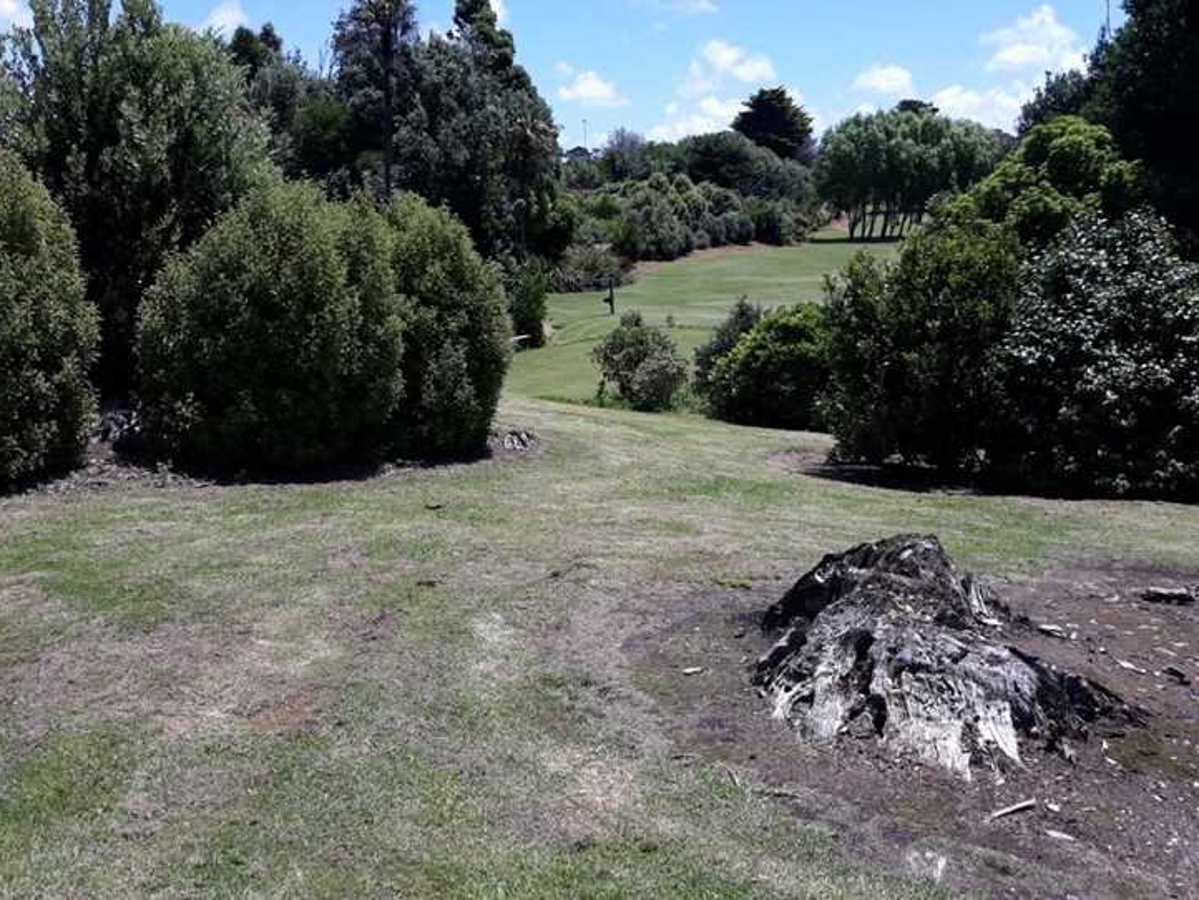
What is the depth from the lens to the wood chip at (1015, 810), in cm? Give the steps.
Opposite edges: (987, 816), (1037, 803)
Physical size across the view ≈ 20.9 cm
Apparent size = √((1037 − 987)² + (816 − 803)²) = 52 px
Focal length ≈ 1190 px
Depth = focal length × physical size ÷ apparent size = 1190 × 20.9 ÷ 52 = 478.3 cm
